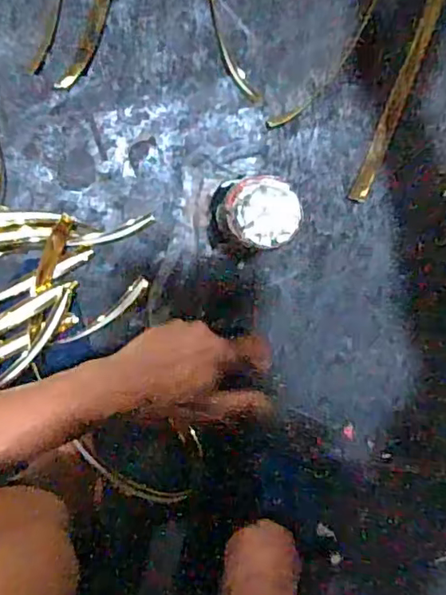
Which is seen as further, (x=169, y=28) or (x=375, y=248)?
(x=375, y=248)

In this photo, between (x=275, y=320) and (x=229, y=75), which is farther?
(x=275, y=320)

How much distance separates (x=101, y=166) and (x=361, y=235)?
260 millimetres

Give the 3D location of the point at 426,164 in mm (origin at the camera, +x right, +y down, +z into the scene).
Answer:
(188, -127, 539)

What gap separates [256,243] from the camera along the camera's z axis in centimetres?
37.5

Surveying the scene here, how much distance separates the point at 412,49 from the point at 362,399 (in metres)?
0.337

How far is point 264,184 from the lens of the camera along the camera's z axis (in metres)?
0.375

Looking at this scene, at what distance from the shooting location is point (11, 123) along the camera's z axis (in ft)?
1.555

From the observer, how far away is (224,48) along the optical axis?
50.4 centimetres

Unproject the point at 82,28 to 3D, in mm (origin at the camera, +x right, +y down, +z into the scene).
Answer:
(-132, -254, 483)

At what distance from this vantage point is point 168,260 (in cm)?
52.9

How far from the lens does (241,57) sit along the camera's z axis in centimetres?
51.0

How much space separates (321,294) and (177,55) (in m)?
0.271

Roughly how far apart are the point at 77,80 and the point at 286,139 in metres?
0.209

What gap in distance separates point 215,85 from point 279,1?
0.316ft

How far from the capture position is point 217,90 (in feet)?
1.657

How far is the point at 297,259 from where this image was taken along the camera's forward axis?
551 millimetres

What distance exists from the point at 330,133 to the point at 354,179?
49mm

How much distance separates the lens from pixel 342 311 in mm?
566

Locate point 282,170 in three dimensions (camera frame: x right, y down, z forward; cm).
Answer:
(5.6, -12.6, 53.9)

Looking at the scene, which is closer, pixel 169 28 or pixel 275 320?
pixel 169 28
